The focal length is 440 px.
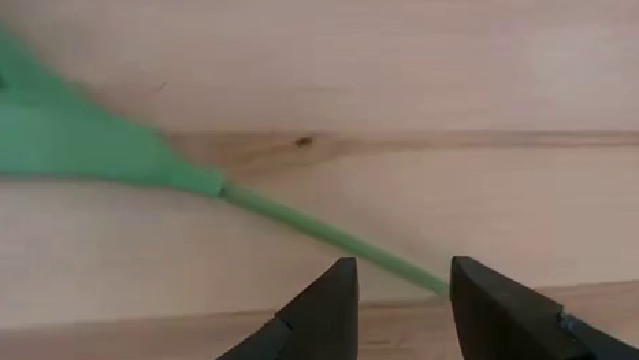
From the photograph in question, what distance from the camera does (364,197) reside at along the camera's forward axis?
0.397ft

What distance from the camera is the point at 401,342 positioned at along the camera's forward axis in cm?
13.0

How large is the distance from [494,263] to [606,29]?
0.078 m

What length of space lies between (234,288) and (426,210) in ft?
0.184

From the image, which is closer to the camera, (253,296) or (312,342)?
(312,342)

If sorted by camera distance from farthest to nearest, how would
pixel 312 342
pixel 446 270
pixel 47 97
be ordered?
pixel 446 270 → pixel 47 97 → pixel 312 342

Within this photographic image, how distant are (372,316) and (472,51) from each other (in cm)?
8.0

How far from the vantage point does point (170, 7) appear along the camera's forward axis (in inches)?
4.28

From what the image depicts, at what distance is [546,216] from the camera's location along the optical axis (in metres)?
0.129

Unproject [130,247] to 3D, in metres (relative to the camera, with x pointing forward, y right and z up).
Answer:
(0.108, -0.044, -0.016)

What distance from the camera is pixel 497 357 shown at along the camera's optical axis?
72 mm

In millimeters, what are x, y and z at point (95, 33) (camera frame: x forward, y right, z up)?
(107, -50, 33)

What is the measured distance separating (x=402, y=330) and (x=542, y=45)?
0.303 feet

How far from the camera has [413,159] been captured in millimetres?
120

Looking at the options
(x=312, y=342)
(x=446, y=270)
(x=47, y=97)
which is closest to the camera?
(x=312, y=342)

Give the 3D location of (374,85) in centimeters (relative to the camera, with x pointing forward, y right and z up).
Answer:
(11.6, 1.5, 2.4)

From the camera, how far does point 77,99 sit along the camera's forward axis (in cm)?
10.5

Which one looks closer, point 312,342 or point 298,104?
point 312,342

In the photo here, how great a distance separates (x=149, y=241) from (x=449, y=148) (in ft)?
0.264

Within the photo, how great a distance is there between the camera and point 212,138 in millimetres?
111

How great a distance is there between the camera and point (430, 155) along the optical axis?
0.396 ft

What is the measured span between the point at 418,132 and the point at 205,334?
78 millimetres

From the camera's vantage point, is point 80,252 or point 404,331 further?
point 404,331
